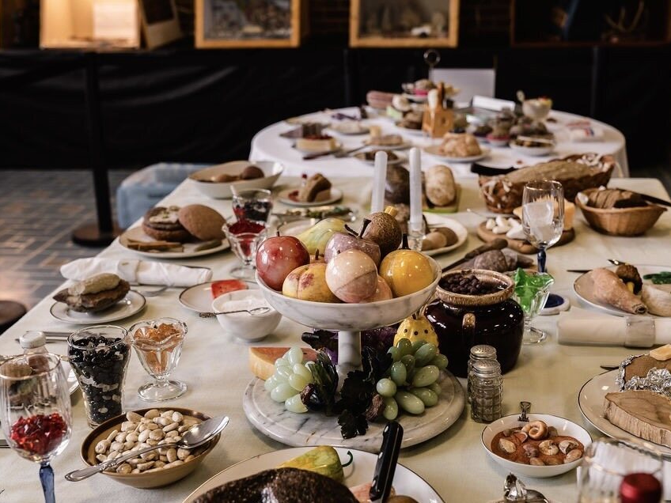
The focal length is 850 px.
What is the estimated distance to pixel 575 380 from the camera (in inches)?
56.1

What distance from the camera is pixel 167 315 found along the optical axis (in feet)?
5.69

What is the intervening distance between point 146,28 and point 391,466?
542 cm

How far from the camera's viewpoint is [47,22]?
238 inches

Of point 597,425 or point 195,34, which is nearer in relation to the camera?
point 597,425

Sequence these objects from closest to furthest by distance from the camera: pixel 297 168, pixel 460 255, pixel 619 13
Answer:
1. pixel 460 255
2. pixel 297 168
3. pixel 619 13

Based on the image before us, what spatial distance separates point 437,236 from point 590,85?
4.02 m

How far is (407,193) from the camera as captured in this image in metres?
2.37

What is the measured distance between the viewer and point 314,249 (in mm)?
1358

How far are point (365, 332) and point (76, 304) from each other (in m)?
0.63

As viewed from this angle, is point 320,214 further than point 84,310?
Yes

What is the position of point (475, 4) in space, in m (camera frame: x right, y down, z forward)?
(1.02, -1.81, 6.21)

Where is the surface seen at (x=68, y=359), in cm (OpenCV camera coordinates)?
(-43, 17, 137)

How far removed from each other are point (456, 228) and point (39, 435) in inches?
52.3

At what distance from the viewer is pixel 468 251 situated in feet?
6.82

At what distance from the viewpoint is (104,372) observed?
1284 mm

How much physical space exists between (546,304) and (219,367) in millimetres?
675

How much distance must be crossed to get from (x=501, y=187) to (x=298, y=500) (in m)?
1.53

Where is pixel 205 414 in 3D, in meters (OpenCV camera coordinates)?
(-0.20, 0.24, 1.28)

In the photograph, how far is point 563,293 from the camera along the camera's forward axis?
5.91ft

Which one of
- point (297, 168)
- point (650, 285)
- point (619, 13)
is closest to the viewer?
point (650, 285)

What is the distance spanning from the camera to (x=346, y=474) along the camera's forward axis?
114 cm
